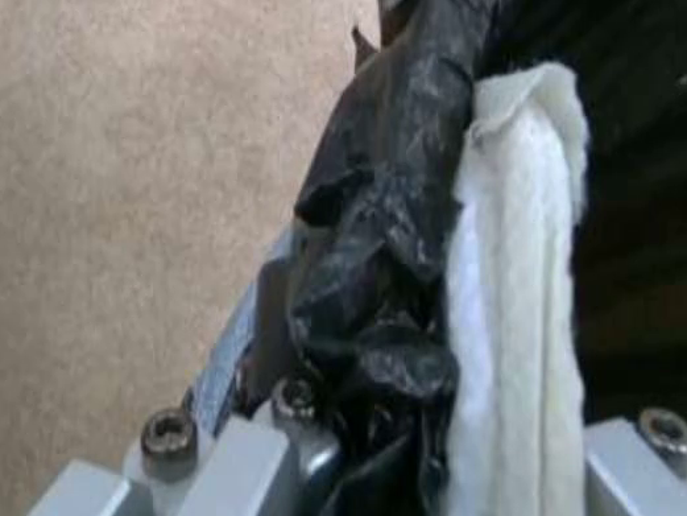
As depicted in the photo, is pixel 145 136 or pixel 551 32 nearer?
pixel 551 32

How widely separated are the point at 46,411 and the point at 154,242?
127mm

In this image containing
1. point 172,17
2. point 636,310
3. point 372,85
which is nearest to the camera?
point 372,85

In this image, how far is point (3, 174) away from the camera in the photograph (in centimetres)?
47.9

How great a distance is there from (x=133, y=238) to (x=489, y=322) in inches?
16.91

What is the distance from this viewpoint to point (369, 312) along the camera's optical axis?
0.103m

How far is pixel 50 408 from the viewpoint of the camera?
1.362 feet

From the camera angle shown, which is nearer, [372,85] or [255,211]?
[372,85]

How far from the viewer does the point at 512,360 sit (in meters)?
0.098

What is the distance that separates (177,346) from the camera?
46.1cm

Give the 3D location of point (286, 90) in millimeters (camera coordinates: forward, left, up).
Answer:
(607, 55, 119)

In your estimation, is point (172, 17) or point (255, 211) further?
point (172, 17)

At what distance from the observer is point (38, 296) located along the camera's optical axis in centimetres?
44.6

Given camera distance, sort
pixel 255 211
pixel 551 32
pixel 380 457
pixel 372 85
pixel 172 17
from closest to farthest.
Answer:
1. pixel 380 457
2. pixel 372 85
3. pixel 551 32
4. pixel 255 211
5. pixel 172 17

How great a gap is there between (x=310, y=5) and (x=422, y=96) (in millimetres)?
589

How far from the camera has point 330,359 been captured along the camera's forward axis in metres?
0.099

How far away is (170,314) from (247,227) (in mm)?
88

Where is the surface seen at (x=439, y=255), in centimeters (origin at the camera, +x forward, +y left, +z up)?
(10.8, -1.6, 0.0)

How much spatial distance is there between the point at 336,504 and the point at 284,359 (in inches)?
0.81

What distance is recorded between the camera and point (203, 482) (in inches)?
3.32

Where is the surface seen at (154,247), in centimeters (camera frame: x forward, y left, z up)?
(49.1, 14.7, 0.6)

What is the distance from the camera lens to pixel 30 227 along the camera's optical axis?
0.467 meters
